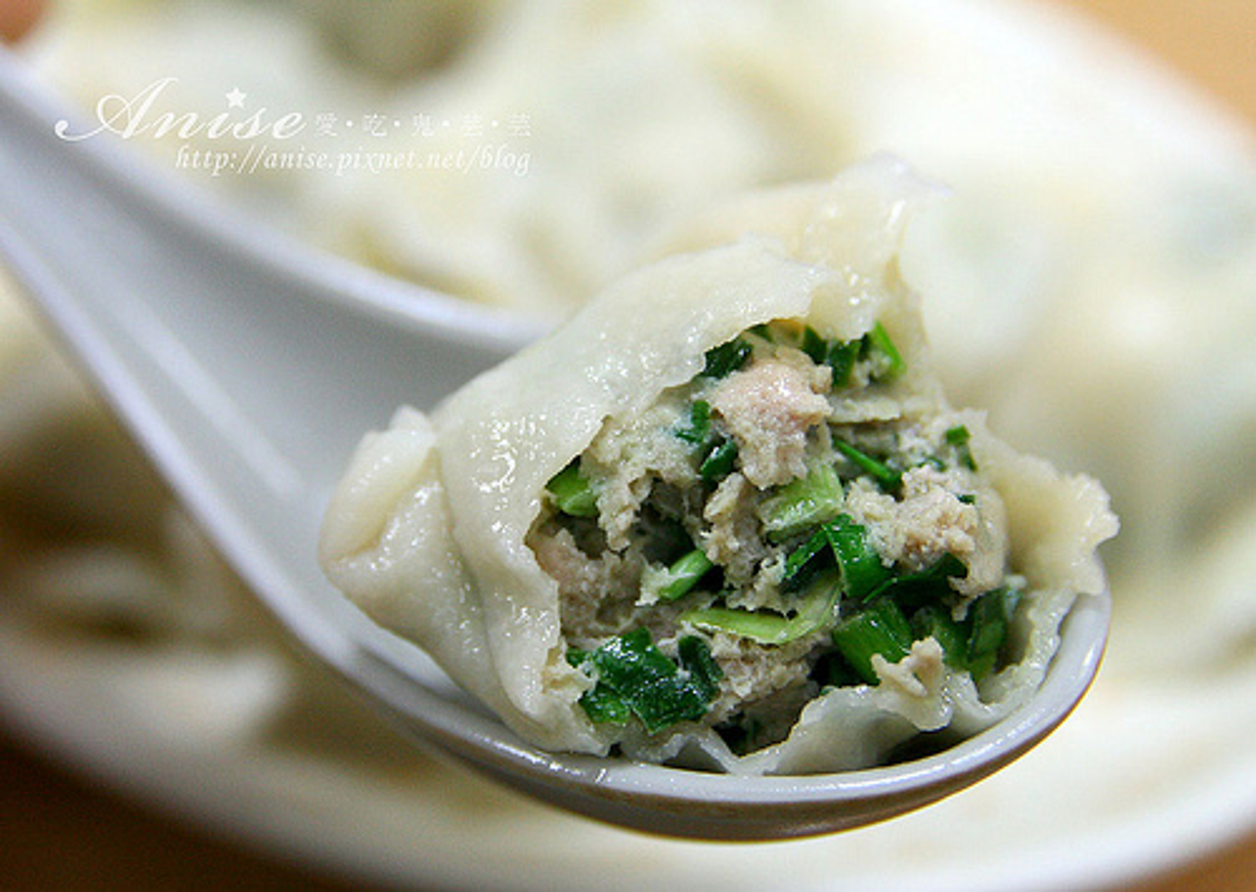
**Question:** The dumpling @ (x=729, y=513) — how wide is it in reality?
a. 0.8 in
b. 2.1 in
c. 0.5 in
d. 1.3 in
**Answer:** d. 1.3 in

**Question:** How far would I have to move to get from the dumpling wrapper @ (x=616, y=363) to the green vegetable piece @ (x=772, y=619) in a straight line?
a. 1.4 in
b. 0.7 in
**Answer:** b. 0.7 in

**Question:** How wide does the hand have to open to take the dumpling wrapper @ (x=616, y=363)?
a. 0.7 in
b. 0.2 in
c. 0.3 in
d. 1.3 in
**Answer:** d. 1.3 in

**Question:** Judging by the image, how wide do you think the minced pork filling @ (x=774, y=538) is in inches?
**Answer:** 1.1 in.

